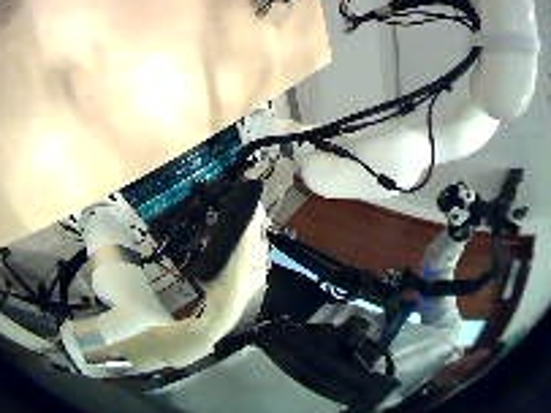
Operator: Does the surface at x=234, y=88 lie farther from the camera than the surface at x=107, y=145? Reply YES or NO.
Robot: YES
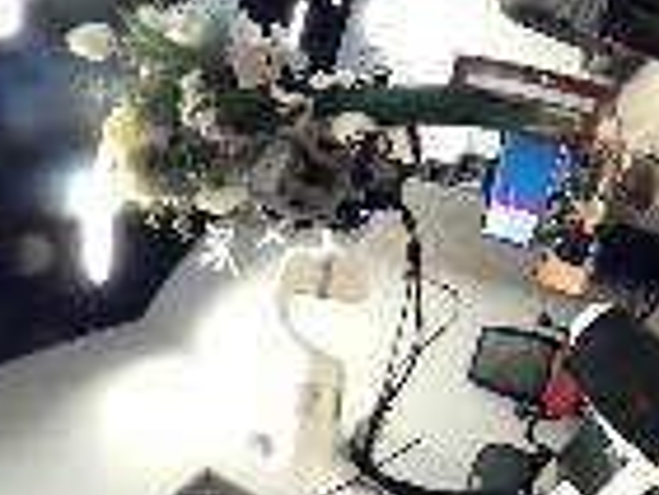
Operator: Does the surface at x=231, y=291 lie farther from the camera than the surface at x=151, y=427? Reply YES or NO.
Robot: YES
